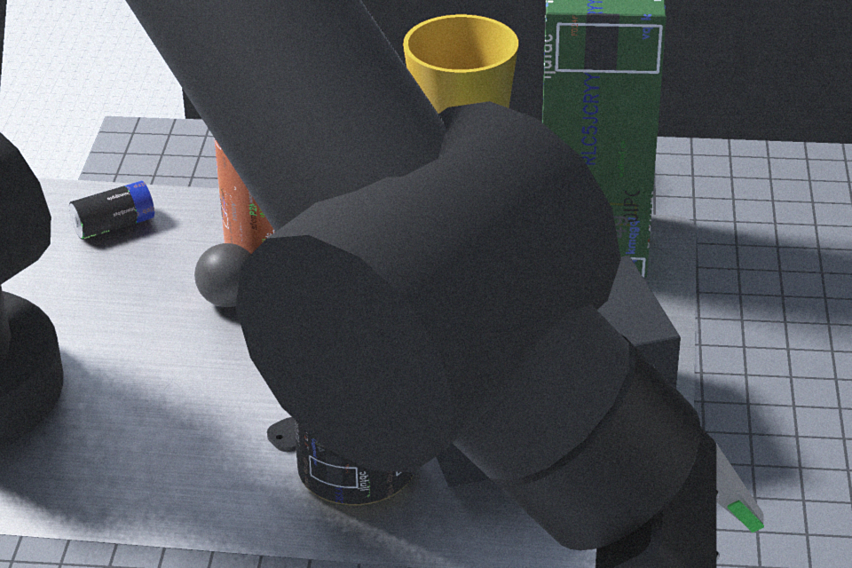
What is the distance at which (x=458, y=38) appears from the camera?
126.2cm

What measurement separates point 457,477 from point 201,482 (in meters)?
0.14

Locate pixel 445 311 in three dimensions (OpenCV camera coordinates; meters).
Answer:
(0.006, 0.009, 0.616)

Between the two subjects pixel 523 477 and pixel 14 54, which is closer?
pixel 523 477

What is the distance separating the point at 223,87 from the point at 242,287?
0.07m

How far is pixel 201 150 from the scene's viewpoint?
1307 mm

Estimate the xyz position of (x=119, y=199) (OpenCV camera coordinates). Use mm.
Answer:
(-200, -55, 1216)

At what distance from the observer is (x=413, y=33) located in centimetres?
123.9

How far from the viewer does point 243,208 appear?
45.46 inches

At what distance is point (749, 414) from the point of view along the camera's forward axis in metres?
1.08

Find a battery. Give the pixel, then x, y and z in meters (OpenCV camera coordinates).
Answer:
[112, 209], at (-0.204, -0.048, 1.213)

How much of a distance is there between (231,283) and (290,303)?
19.50 inches

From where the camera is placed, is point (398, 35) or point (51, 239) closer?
point (51, 239)

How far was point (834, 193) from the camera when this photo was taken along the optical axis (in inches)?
49.39

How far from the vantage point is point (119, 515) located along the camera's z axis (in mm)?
1016

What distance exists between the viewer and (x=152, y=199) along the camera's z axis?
1224 mm

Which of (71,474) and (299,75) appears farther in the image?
(71,474)

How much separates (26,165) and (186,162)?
0.28 meters
